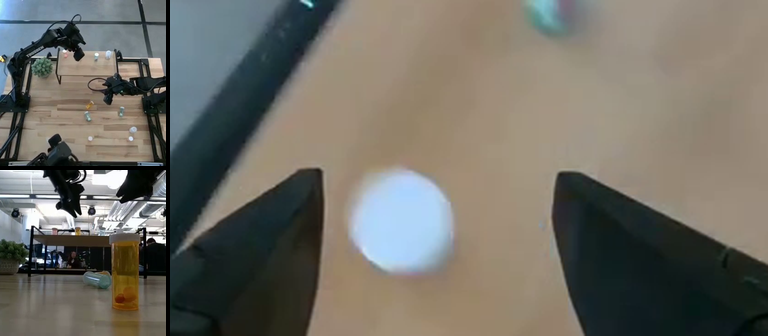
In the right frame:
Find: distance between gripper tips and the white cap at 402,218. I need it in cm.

9.4 centimeters

